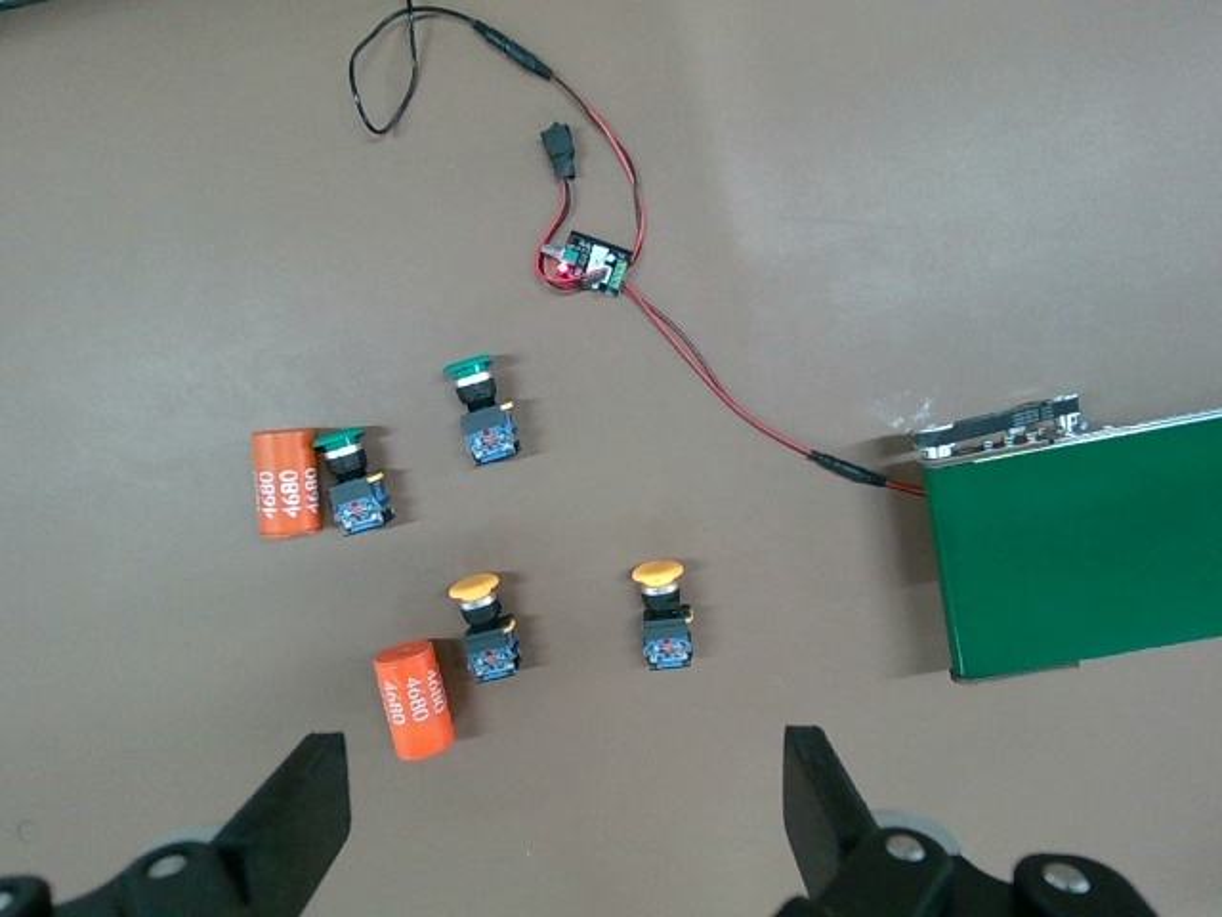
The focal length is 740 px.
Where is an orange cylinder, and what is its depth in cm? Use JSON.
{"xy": [287, 463], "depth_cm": 55.1}
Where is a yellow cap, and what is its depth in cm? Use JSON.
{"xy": [655, 574], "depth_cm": 54.8}
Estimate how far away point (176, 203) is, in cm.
56.4
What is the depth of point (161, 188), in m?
0.564
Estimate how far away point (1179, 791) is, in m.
0.574
